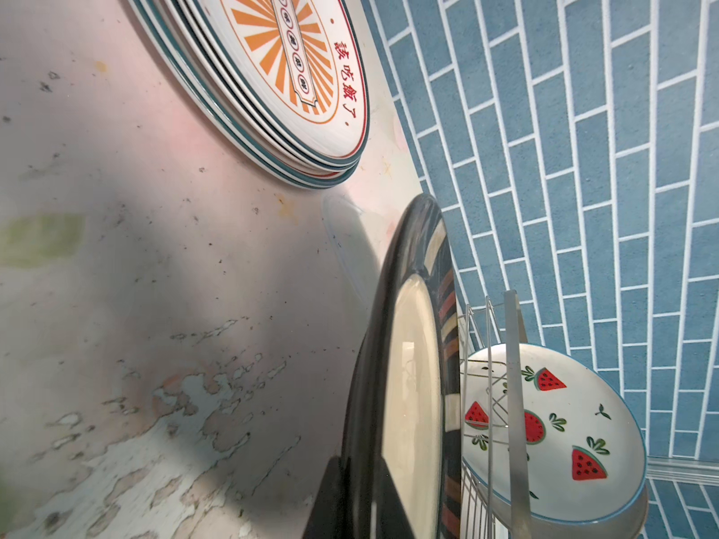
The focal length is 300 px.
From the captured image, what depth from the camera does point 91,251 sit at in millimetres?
117

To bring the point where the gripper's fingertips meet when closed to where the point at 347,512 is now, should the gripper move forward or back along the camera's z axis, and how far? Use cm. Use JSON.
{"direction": "back", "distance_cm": 2.1}

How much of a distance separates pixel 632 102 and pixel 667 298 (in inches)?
12.09

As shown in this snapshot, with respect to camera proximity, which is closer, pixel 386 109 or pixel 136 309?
pixel 136 309

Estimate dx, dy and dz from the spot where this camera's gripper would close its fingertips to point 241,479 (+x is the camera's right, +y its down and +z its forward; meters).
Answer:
(-0.059, 0.044, 0.059)

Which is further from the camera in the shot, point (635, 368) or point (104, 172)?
point (635, 368)

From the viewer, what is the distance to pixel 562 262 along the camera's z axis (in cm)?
53.0

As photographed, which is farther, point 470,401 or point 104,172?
point 470,401

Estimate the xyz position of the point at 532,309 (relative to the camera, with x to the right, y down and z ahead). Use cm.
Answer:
(33.9, 7.7, 59.4)

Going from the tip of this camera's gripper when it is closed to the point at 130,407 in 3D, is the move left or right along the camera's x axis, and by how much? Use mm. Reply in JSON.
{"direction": "left", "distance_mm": 90}

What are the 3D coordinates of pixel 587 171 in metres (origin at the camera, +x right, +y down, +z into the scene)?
(0.329, -0.130, 0.456)

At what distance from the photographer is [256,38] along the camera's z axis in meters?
0.18

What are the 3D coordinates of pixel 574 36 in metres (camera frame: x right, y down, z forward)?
(0.260, -0.262, 0.395)

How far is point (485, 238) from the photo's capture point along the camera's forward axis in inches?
21.85

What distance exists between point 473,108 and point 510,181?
4.72 inches

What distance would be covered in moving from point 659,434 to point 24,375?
38.91 inches

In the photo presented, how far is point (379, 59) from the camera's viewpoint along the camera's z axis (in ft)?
1.56

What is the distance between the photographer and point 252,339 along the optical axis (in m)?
0.17

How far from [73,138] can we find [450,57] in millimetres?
460

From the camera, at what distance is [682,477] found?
2.109 feet

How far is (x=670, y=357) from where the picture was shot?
55.0 centimetres

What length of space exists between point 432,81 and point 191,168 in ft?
1.36

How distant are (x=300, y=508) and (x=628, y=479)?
0.34 metres

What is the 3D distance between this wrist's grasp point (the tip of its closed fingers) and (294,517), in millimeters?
120

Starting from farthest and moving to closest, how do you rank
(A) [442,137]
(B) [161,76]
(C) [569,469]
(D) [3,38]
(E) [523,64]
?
1. (A) [442,137]
2. (E) [523,64]
3. (C) [569,469]
4. (B) [161,76]
5. (D) [3,38]

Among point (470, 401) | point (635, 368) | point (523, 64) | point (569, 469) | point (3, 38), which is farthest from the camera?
point (635, 368)

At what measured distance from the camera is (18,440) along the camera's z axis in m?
0.09
